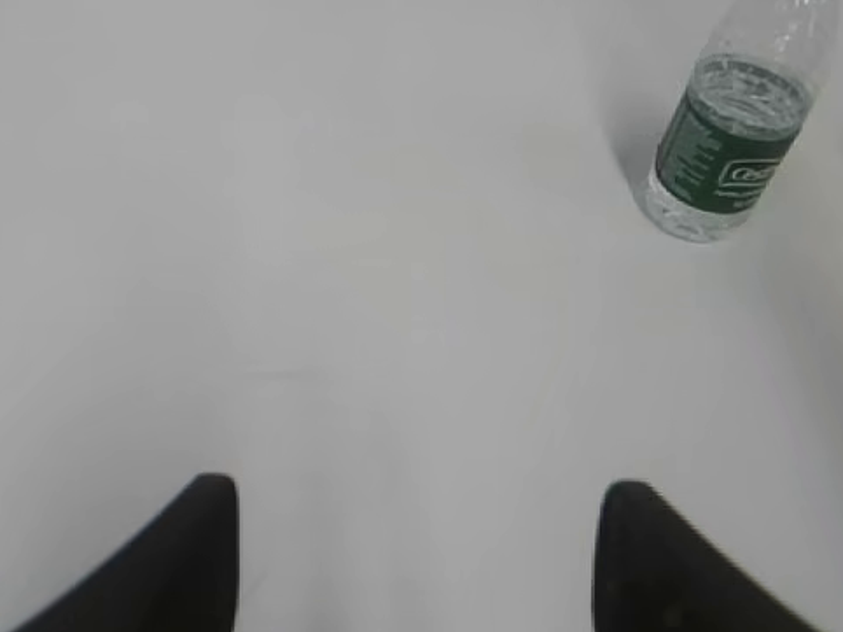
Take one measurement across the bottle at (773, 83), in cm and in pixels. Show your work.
True size ~ 5.9 cm
Opposite edges: (705, 47), (814, 106)
Size in pixels = sqrt((814 - 705)**2 + (106 - 47)**2) = 124 px
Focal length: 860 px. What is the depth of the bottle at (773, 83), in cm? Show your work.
Depth = focal length * true size / size in pixels = 860 * 5.9 / 124 = 40.9 cm
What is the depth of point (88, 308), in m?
0.410
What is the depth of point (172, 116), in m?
0.502
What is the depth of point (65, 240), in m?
0.435
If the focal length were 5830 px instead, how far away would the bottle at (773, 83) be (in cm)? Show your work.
Depth = focal length * true size / size in pixels = 5830 * 5.9 / 124 = 277.4 cm
